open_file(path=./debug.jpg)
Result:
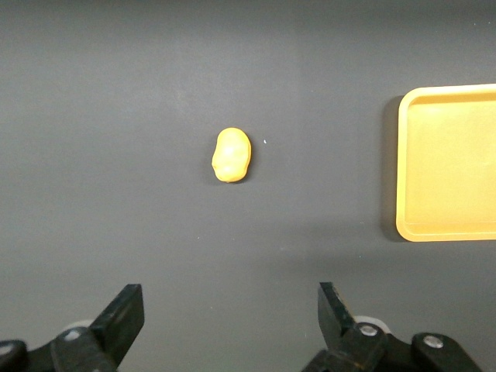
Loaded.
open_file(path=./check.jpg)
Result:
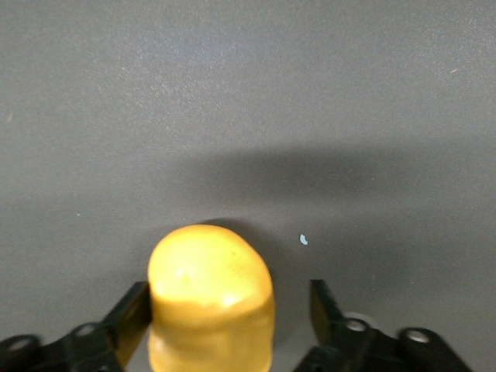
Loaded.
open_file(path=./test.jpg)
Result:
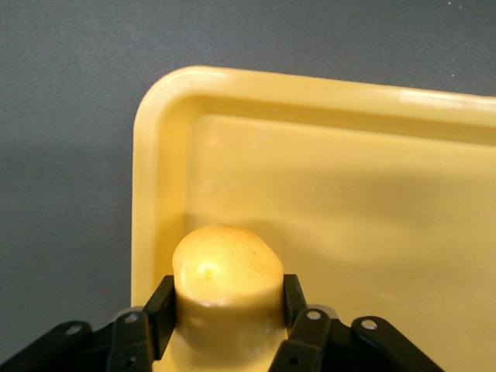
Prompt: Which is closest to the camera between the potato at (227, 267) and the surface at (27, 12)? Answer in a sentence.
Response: The potato at (227, 267) sits closer.

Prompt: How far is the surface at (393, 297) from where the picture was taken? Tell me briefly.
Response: Estimated at 20.4cm.

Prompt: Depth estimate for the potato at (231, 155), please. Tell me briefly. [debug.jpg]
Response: Maybe 50.6cm.

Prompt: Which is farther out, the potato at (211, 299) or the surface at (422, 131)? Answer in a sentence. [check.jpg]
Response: The surface at (422, 131) is further.

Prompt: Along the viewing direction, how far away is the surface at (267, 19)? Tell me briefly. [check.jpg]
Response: Estimated at 15.1cm.

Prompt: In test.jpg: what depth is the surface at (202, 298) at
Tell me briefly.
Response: 13.1cm or so.

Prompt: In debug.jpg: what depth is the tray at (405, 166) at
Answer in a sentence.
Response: The tray at (405, 166) sits about 50.8cm away.

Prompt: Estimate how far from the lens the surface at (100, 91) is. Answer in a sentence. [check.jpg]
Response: It's roughly 15.7cm from the lens.

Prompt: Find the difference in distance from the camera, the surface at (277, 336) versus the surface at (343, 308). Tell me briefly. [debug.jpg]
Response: Just about 47.3cm.

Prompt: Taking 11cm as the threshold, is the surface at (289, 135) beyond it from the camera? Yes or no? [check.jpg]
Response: yes

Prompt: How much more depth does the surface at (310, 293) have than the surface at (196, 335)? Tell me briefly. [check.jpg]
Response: 2.0cm, approximately.

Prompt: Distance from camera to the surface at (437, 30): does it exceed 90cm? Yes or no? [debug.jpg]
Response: no

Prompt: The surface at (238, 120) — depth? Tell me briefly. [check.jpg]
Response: Roughly 16.0cm.

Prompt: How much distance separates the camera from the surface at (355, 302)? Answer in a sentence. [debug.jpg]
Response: The depth is 57.9cm.

